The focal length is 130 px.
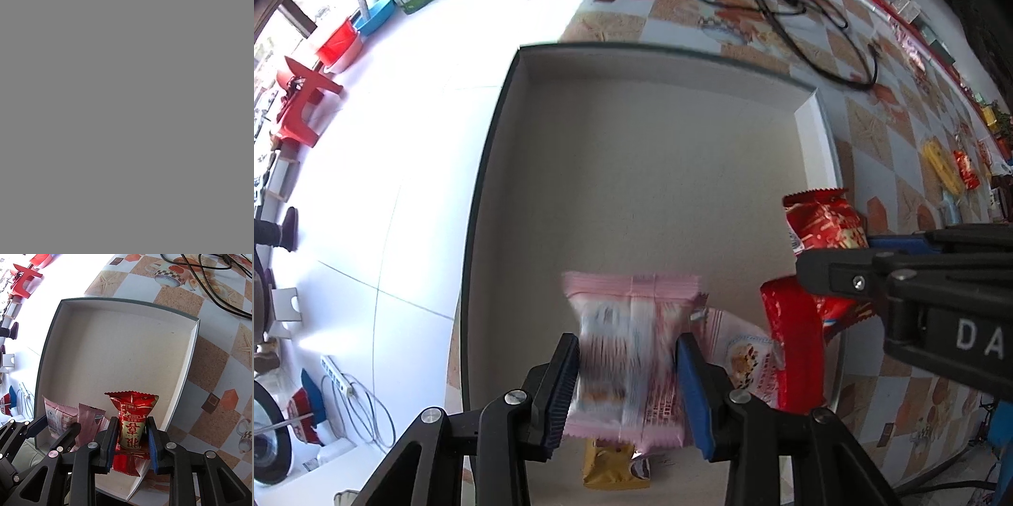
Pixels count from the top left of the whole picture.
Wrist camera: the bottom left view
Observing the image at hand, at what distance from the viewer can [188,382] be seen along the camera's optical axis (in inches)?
6.00

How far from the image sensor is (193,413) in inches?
5.94

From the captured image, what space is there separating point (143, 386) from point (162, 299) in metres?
0.127

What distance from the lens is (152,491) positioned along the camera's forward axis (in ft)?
0.548

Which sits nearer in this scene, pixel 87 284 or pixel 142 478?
pixel 142 478

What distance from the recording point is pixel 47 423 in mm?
147

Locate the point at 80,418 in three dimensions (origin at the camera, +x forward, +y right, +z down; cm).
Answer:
(16.5, -6.2, 5.1)

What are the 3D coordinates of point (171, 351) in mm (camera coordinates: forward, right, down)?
(155, 57, -36)

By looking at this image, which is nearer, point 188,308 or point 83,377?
point 188,308

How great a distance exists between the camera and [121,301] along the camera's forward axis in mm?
141

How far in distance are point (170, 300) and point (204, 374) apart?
11.2cm

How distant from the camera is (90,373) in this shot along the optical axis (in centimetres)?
18.4

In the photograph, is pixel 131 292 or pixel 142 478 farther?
pixel 131 292

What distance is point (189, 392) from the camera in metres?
0.152

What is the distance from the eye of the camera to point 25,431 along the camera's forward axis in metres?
0.119

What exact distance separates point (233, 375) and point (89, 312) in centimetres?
23.1

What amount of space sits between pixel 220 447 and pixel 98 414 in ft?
0.618
